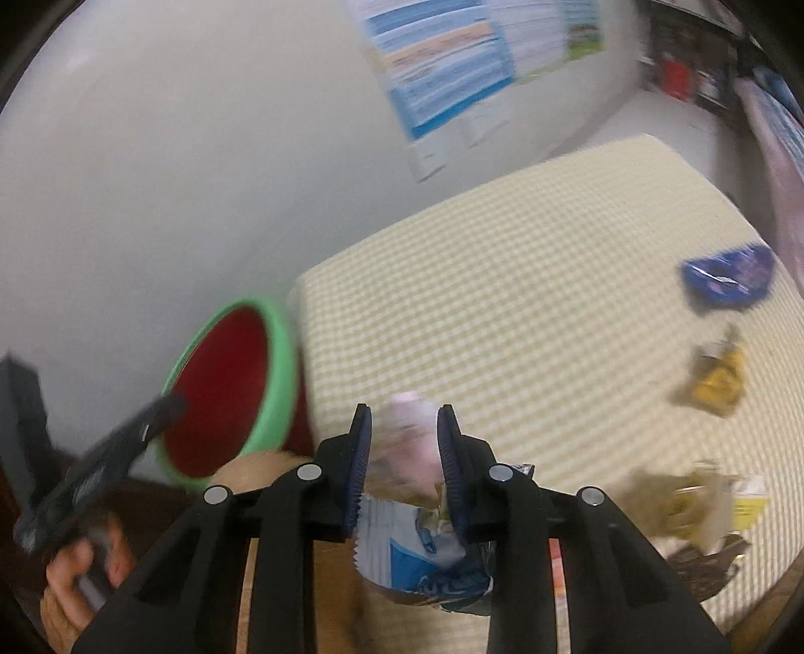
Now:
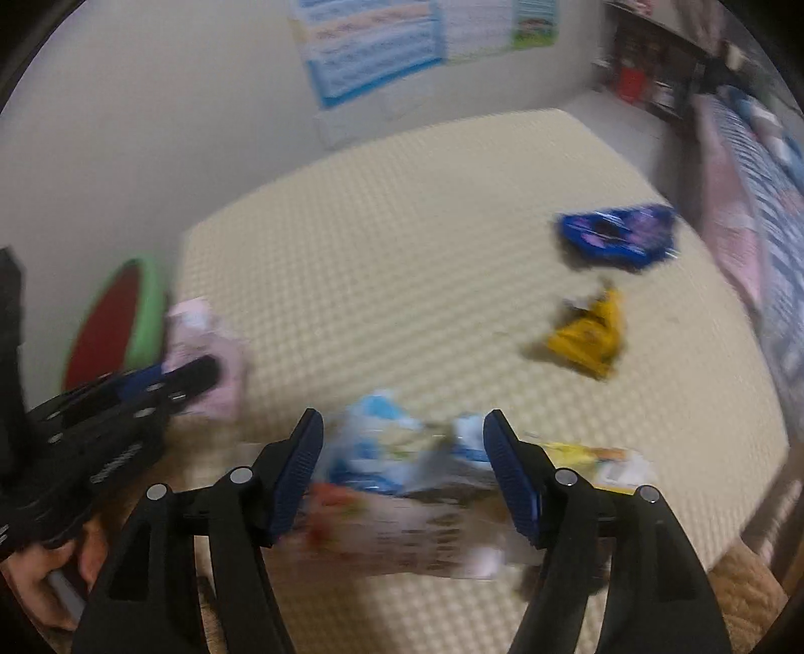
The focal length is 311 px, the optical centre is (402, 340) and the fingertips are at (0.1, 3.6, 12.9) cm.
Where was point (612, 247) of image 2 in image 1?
[728, 291]
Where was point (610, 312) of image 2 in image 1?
[737, 361]
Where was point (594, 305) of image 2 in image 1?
[723, 353]
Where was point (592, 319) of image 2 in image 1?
[724, 368]
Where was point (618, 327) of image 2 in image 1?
[743, 375]
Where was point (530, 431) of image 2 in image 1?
[674, 470]
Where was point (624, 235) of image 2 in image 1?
[733, 276]
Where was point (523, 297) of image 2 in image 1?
[664, 344]
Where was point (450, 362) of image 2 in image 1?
[615, 412]
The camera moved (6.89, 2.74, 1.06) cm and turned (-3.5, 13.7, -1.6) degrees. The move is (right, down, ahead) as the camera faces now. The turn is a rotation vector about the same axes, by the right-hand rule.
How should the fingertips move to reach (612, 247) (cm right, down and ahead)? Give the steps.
Same point in image 1: (728, 291)
Lens distortion: too large to triangulate
Depth ≈ 19.5 cm
Right of the camera ≈ 16.5 cm
Down from the camera ≈ -7.3 cm
Offset = (right, down, depth) − fingertips = (16.5, -7.3, 19.5) − (0.1, 3.6, 12.9) = (16.4, -10.9, 6.6) cm
Would the fingertips close on that exact spot? no
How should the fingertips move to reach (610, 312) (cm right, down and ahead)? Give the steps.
Same point in image 1: (737, 361)
Lens distortion: too large to triangulate
Depth ≈ 14.9 cm
Right of the camera ≈ 11.9 cm
Down from the camera ≈ -1.6 cm
Offset = (right, down, depth) − fingertips = (11.9, -1.6, 14.9) − (0.1, 3.6, 12.9) = (11.8, -5.2, 2.0) cm
Would the fingertips close on that exact spot? no
